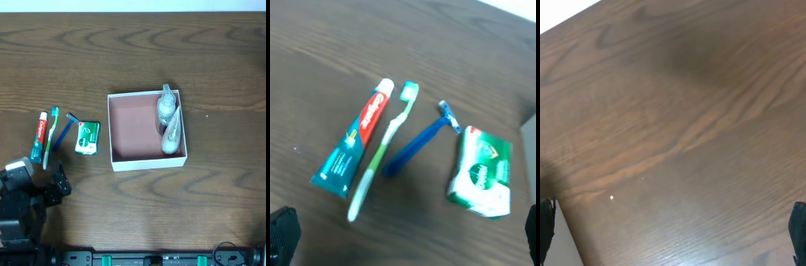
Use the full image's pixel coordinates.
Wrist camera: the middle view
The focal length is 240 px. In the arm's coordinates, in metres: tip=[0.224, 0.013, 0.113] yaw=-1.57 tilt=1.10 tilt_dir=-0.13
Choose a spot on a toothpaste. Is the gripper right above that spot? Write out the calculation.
Toothpaste: pixel (353, 140)
Spot straight below the gripper: (364, 262)
Gap right in the image ≈ -0.024 m
Gap up in the image ≈ 0.103 m
Image right, in the arm's axes = (cos(yaw), sin(yaw)) = (cos(-1.57), sin(-1.57)) = (0.001, -1.000)
Image up, in the arm's axes = (-sin(yaw), cos(yaw)) = (1.000, 0.001)
Move = gap right × image right + gap up × image up = -0.024 × (0.001, -1.000) + 0.103 × (1.000, 0.001) = (0.103, 0.024) m
Goal = tip + move = (0.224, 0.013) + (0.103, 0.024) = (0.327, 0.037) m
Distance to move = √(0.103² + 0.024²) = 0.106 m
Lined up (within 0.02 m)? 0.106 ≥ 0.02, so no
